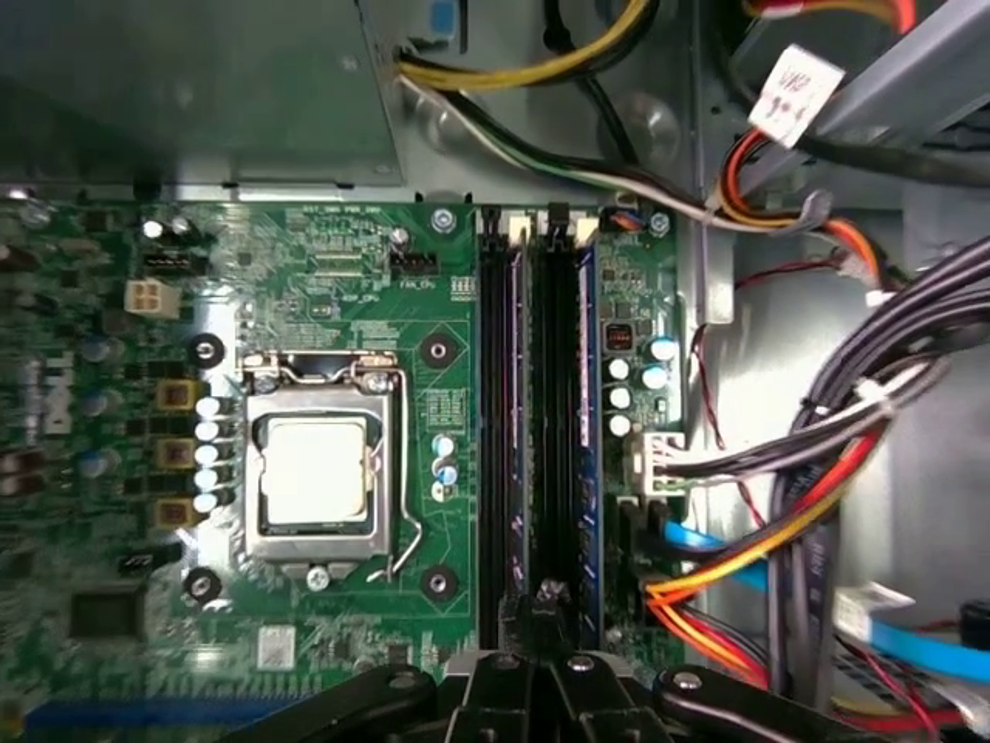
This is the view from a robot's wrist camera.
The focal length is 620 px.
Prompt: Does the square metal processor socket near <314, 480> measure wider than 1 centimetre across? Answer in JSON.
Response: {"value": true}

Prompt: Could you estimate how far the square metal processor socket near <314, 480> is from the camera, in centimetres? Answer in JSON.
Response: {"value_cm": 19.1}

